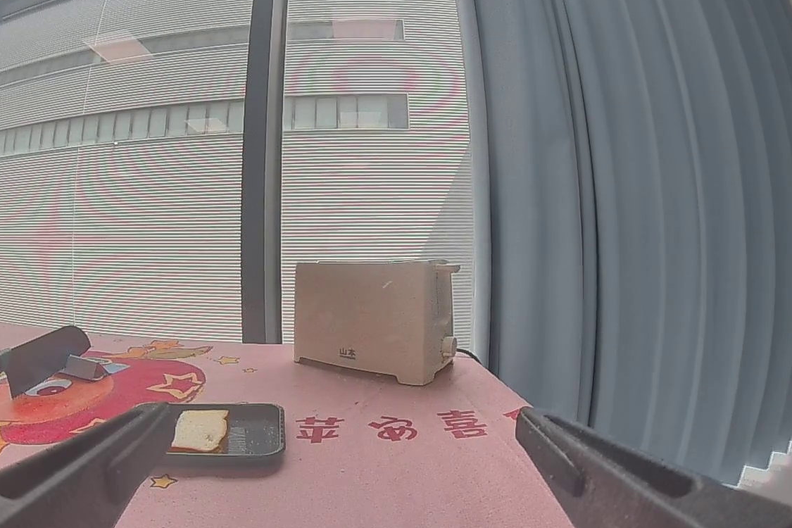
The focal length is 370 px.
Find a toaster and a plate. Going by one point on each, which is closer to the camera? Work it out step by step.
Toaster: at (373, 319), depth ≈ 48.9 cm
Plate: at (262, 450), depth ≈ 28.1 cm
Depths: 28.1 < 48.9
Closer: plate
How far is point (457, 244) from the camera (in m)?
1.013
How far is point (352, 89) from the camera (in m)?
1.045
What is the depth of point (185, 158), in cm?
107.5
